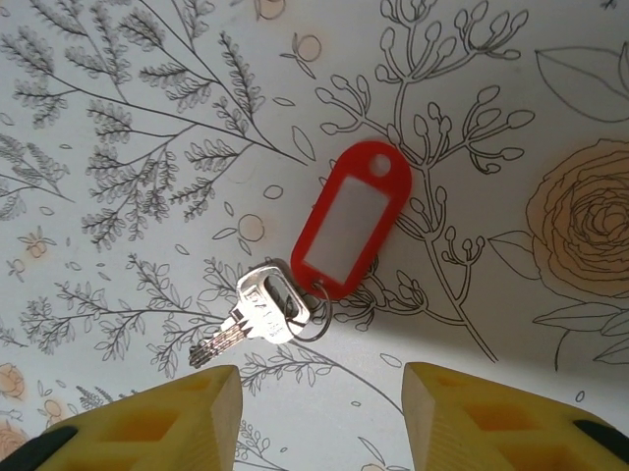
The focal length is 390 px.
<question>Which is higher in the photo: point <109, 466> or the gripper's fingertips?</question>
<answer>the gripper's fingertips</answer>
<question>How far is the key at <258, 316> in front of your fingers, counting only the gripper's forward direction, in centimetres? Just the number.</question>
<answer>3.2</answer>
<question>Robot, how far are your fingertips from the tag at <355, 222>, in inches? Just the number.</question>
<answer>1.7</answer>
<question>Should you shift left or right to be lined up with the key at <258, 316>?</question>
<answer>left</answer>
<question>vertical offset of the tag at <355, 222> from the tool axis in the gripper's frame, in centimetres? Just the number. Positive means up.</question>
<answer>2.9</answer>
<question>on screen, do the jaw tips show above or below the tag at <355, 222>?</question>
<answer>below</answer>
